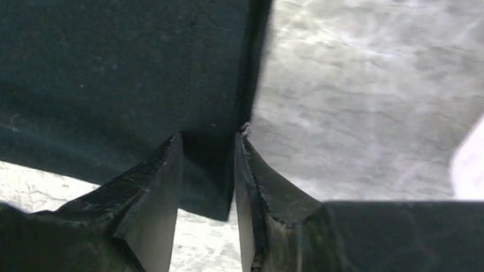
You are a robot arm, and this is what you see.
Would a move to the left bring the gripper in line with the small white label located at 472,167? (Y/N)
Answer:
N
